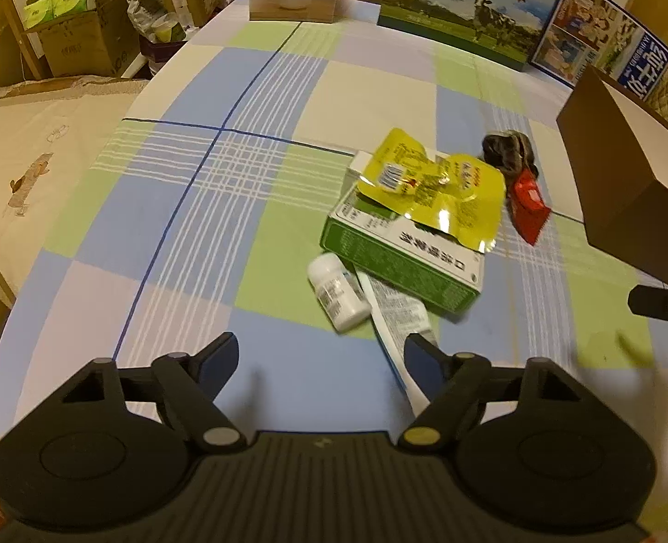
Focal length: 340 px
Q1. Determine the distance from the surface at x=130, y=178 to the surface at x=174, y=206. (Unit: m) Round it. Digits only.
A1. 0.06

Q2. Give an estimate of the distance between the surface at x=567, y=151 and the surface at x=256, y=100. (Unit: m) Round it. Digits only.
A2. 0.42

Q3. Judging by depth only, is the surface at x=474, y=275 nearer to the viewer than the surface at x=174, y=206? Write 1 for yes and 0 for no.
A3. 1

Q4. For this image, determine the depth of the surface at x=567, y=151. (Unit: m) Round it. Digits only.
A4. 0.38

